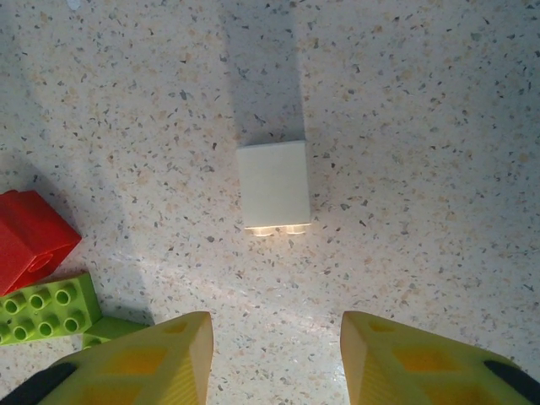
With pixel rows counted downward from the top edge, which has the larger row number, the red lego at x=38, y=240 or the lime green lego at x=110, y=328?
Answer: the lime green lego
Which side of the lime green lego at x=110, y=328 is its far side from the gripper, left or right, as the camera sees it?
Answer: left
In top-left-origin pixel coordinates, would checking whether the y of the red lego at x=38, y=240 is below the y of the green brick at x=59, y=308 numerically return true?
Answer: yes
